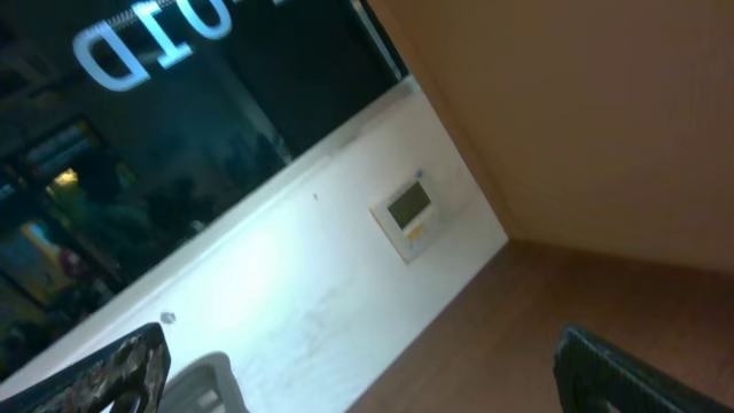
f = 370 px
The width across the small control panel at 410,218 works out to 4.7 in.
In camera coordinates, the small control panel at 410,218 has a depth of 26.4 in.
